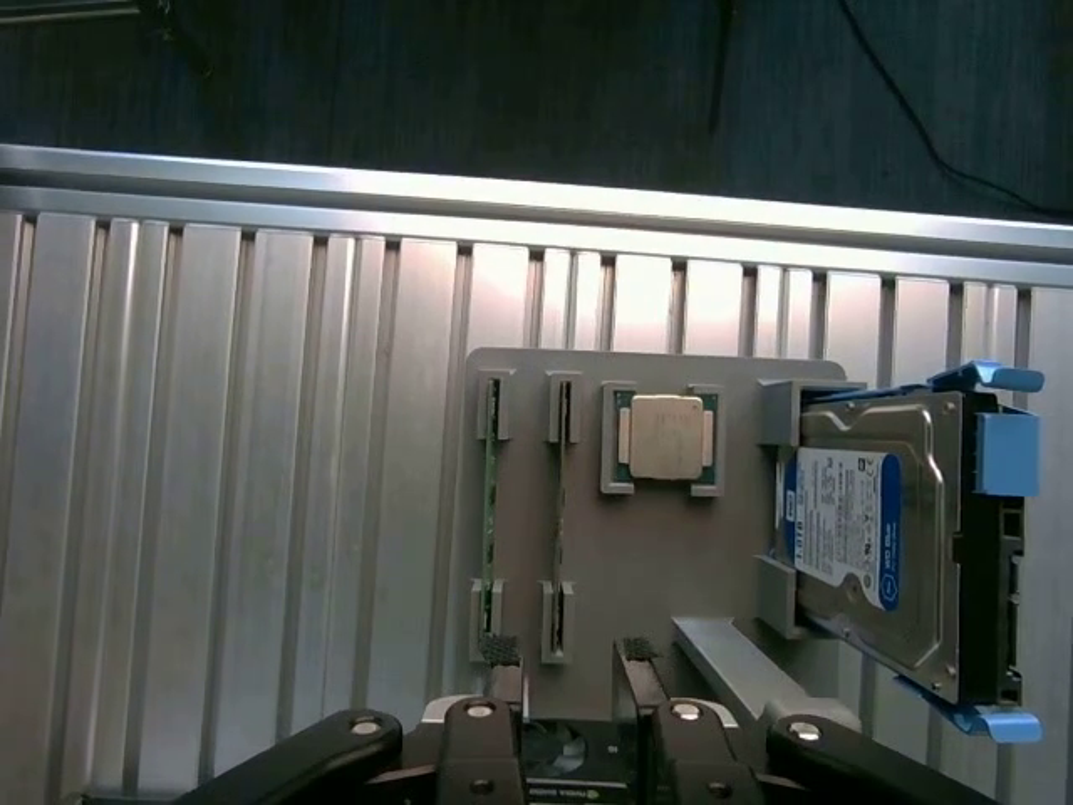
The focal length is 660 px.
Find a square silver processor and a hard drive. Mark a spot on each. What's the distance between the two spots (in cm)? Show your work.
Square silver processor: pixel (664, 420), depth ≈ 34.3 cm
Hard drive: pixel (902, 554), depth ≈ 23.7 cm
Offset in the image plane ≈ 8.1 cm
Depth offset = 34.3 − 23.7 = 10.6 cm
Straight-line distance = √(offset in the image plane² + depth offset²) = √(8.1² + 10.6²) = 13.3 cm
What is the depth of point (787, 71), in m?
1.259
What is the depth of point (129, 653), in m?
0.349
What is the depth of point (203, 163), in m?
0.359
